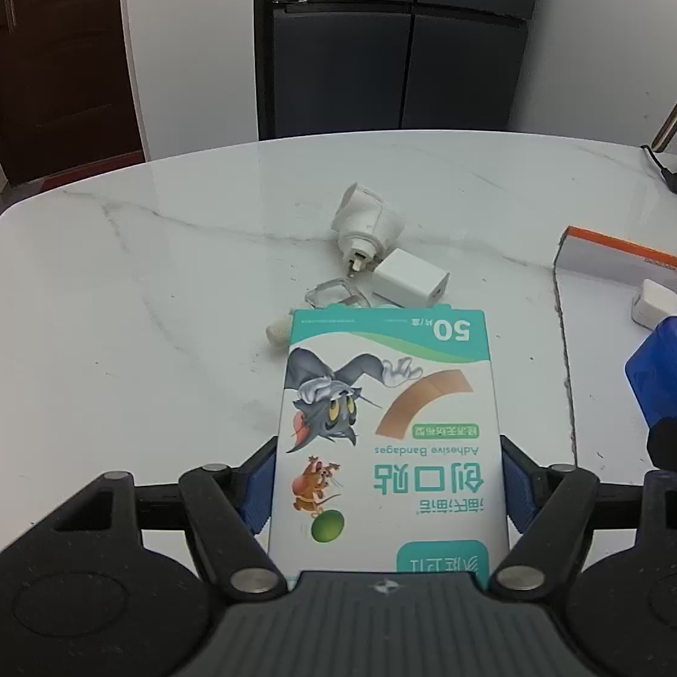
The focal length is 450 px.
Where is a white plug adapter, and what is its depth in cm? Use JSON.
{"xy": [366, 225], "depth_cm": 36.5}
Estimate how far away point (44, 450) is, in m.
0.248
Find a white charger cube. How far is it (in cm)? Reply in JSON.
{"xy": [655, 302], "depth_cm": 36.2}
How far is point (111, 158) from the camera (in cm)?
178.0
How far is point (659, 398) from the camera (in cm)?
14.4
